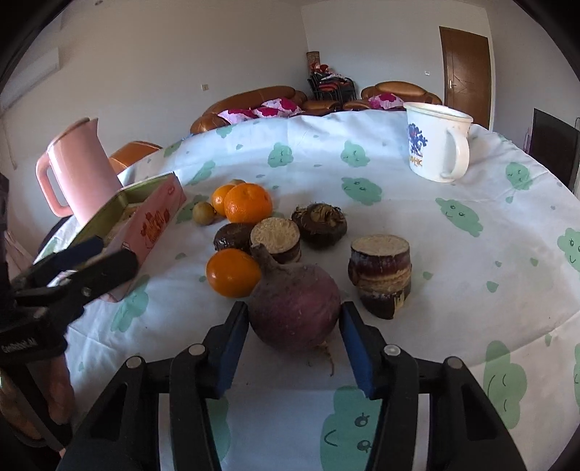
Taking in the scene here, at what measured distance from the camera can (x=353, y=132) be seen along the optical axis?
1.062 ft

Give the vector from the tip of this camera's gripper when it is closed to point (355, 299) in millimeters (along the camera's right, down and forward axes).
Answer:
(41, -3, 14)

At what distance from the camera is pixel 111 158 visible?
3.428 ft

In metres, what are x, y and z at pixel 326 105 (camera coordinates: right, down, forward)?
(0.518, -2.210, 2.862)

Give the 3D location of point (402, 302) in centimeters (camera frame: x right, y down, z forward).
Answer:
(7.0, 3.4, 12.6)

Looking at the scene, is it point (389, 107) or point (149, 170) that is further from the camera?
point (389, 107)

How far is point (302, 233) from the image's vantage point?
0.18 m

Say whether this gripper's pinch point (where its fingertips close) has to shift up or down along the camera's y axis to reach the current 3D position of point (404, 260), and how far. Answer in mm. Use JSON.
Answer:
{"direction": "up", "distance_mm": 30}

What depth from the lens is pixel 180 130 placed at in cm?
217.7

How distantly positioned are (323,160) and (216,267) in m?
0.25

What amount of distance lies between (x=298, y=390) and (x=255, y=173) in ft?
0.99

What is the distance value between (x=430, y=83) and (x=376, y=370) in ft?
14.13

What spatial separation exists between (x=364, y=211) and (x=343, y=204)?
0.078 feet

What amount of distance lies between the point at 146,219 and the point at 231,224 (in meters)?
0.12

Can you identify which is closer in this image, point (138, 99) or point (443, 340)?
point (443, 340)

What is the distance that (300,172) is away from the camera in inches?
11.86

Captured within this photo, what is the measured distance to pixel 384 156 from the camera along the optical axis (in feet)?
1.01

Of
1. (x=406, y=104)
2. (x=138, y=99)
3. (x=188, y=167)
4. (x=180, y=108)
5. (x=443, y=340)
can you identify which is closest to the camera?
(x=443, y=340)

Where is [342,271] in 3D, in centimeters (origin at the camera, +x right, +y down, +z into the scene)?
(3.7, 1.6, 16.3)

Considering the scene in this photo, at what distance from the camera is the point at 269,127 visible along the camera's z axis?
35.9 centimetres

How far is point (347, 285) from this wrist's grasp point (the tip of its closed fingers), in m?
0.05

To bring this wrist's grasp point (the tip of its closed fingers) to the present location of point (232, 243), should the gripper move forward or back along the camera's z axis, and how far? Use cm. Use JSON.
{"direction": "forward", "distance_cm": 4.4}

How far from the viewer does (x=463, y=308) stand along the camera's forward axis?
0.12m

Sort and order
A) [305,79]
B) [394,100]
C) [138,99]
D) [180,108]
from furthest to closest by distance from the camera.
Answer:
[305,79] → [394,100] → [180,108] → [138,99]

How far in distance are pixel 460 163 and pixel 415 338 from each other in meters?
0.20

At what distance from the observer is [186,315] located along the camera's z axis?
0.15 meters
